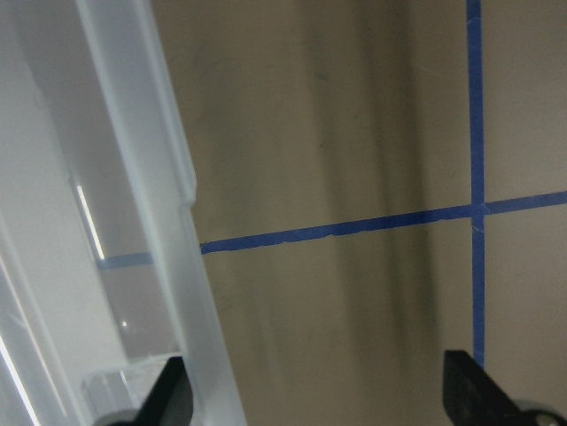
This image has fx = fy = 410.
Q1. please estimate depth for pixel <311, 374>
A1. 35.8 centimeters.

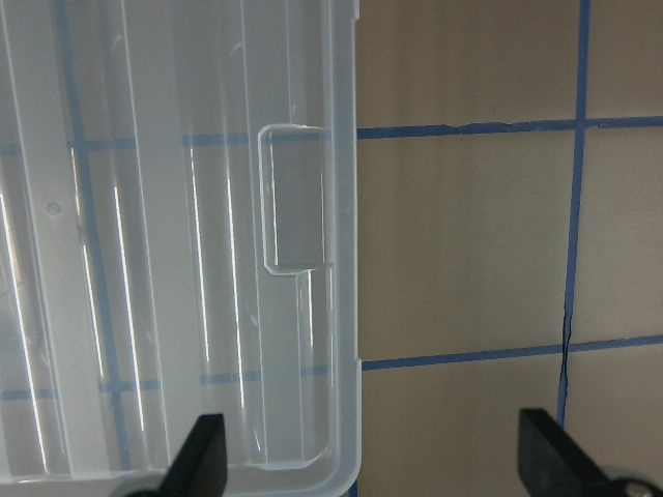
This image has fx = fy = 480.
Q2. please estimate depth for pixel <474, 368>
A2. 52.5 centimeters.

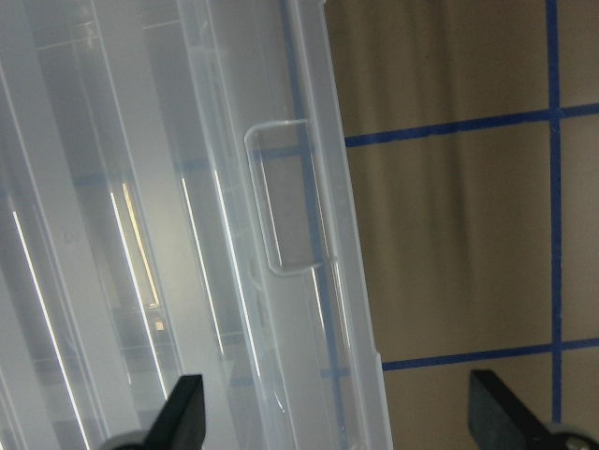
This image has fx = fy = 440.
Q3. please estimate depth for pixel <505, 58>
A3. 39.8 centimeters.

